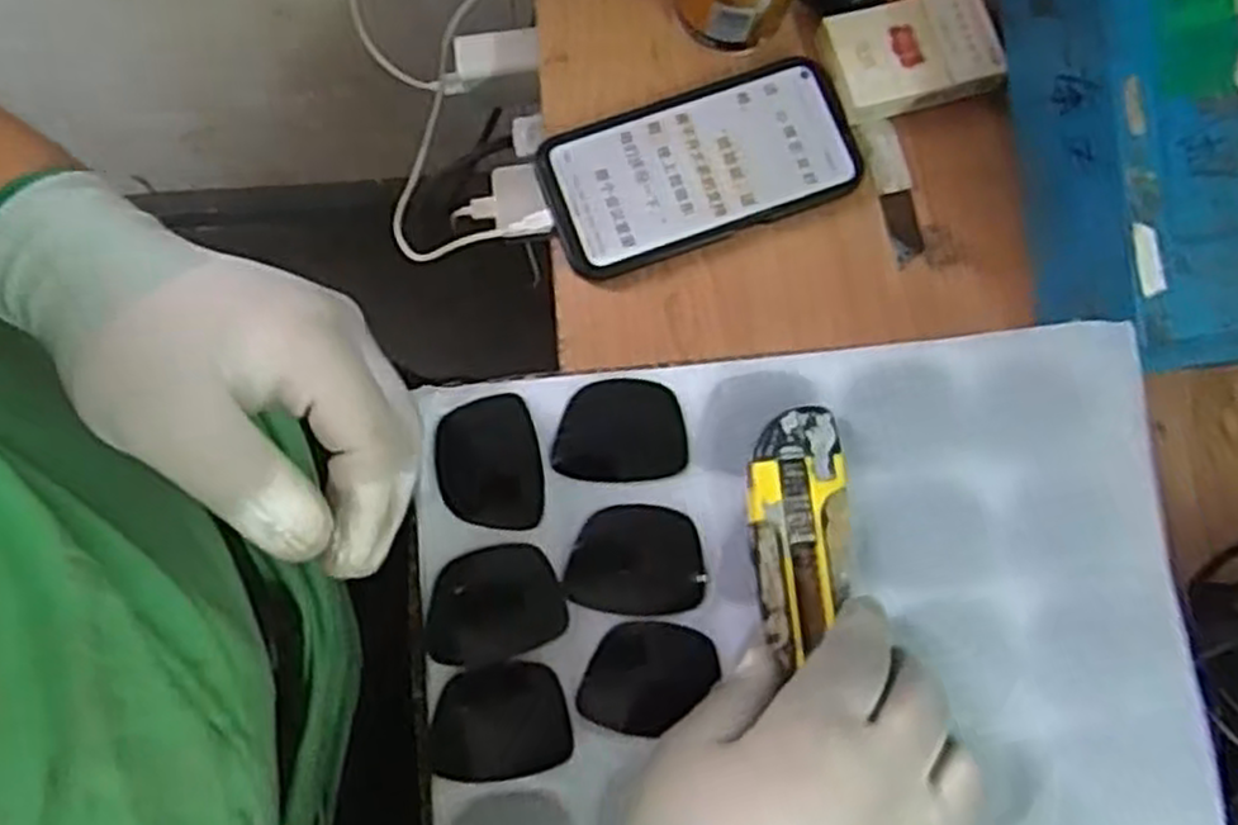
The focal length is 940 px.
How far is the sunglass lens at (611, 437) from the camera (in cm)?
39.6
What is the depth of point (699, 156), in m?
0.494
